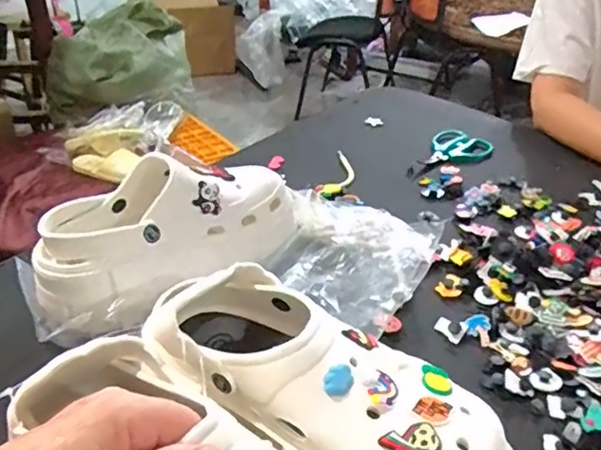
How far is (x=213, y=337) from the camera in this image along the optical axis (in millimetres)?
428

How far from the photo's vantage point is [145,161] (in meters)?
0.519

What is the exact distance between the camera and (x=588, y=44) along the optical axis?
0.896 meters

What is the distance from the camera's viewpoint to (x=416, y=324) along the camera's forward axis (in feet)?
1.704

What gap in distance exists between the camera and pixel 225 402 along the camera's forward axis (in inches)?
14.71

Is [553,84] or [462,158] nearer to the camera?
[462,158]

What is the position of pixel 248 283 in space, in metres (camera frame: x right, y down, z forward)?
(-0.039, 0.044, 0.427)

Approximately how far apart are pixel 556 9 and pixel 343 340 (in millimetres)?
765

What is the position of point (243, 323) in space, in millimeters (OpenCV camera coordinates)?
(-44, 76, 441)

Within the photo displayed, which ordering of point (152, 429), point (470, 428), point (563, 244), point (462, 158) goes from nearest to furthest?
point (152, 429) → point (470, 428) → point (563, 244) → point (462, 158)

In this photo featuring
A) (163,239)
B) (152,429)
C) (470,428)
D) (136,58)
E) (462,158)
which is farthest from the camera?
(136,58)

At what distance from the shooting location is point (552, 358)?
482 mm

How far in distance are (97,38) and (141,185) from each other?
1.381m

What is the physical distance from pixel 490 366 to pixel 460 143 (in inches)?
17.31

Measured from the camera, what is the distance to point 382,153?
2.689 ft

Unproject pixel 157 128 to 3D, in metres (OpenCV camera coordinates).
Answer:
(-0.410, -0.276, 1.635)

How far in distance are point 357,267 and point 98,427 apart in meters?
0.342

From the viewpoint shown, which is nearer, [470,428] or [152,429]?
[152,429]

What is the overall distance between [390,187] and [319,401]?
446mm

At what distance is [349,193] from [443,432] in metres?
0.429

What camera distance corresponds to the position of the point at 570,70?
0.909m

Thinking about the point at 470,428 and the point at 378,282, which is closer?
the point at 470,428

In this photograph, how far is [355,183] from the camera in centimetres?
74.2
